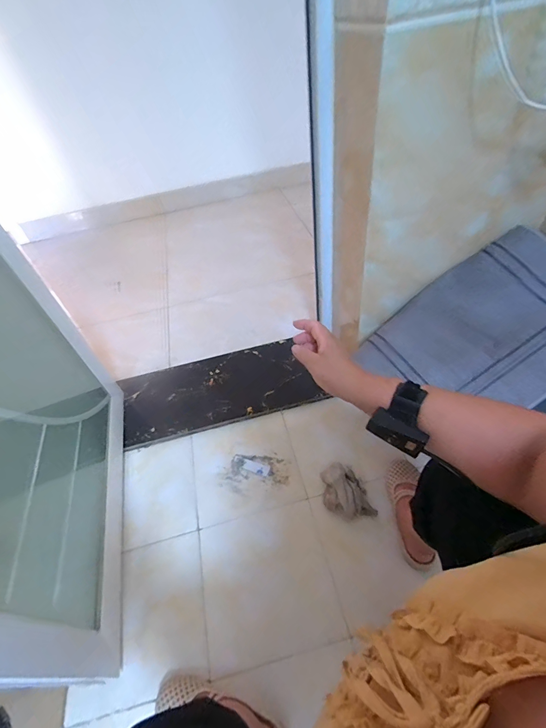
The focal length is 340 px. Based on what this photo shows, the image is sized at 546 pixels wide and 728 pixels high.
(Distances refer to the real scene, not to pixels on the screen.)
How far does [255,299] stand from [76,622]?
1.207 metres

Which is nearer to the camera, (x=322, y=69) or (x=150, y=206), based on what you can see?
(x=322, y=69)

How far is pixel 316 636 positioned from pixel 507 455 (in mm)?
627

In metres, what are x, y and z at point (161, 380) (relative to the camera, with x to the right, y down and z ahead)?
(-0.410, 0.062, 1.251)

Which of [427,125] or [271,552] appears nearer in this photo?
[427,125]

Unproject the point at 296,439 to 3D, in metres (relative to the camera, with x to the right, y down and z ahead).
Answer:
(0.072, 0.232, 1.043)

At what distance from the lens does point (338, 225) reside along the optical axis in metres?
0.911

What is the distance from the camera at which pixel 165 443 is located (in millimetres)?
1073

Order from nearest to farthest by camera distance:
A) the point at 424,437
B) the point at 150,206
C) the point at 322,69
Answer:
the point at 424,437 < the point at 322,69 < the point at 150,206

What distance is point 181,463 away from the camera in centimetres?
101.5

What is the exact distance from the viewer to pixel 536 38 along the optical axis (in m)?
0.573

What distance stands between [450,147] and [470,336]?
1.328 feet

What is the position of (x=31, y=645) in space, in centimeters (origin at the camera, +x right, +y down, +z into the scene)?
(-36.8, 42.8, 51.8)

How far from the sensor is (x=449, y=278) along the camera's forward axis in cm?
84.3

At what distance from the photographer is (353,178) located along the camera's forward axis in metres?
0.766

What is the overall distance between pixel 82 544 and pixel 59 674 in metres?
0.224

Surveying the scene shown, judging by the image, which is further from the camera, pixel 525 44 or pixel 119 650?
pixel 119 650

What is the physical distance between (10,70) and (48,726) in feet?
9.059

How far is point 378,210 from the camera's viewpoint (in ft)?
2.351

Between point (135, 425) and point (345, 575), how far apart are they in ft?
2.534

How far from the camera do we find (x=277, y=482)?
3.161ft

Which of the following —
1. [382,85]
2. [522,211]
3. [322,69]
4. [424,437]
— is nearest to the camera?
[424,437]

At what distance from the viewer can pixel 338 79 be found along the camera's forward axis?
729 millimetres
